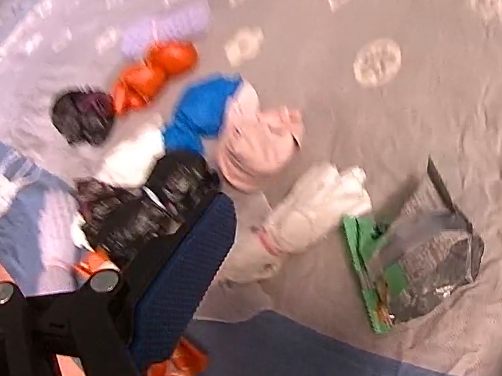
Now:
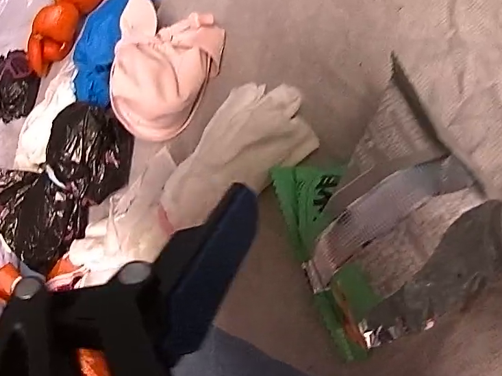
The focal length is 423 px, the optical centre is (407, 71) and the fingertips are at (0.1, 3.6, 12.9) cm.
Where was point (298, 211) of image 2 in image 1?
[359, 240]
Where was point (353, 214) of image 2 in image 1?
[398, 238]
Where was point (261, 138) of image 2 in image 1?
[338, 195]
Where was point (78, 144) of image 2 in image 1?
[187, 180]
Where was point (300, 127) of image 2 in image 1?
[364, 193]
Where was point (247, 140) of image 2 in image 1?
[334, 195]
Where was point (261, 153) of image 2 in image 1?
[341, 203]
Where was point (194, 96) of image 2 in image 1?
[284, 164]
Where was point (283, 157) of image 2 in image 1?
[349, 209]
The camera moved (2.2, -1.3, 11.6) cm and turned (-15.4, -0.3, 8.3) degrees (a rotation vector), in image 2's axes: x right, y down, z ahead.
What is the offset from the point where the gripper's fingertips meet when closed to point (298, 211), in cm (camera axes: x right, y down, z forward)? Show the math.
In image 1: (359, 240)
Lens distortion: too large to triangulate
Estimated depth ≈ 14.5 cm
Right of the camera ≈ -4.0 cm
Down from the camera ≈ 5.1 cm
Offset = (right, down, depth) - fingertips = (-4.0, 5.1, 14.5) - (0.1, 3.6, 12.9) = (-4.1, 1.5, 1.6) cm
If I closed now, would that point be between the fingertips? no
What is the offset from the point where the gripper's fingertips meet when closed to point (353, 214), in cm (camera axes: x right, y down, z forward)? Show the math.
In image 1: (398, 238)
Lens distortion: too large to triangulate
Estimated depth ≈ 12.0 cm
Right of the camera ≈ -1.6 cm
Down from the camera ≈ 4.2 cm
Offset = (right, down, depth) - fingertips = (-1.6, 4.2, 12.0) - (0.1, 3.6, 12.9) = (-1.7, 0.6, -0.9) cm
If I closed now, would that point be between the fingertips? yes
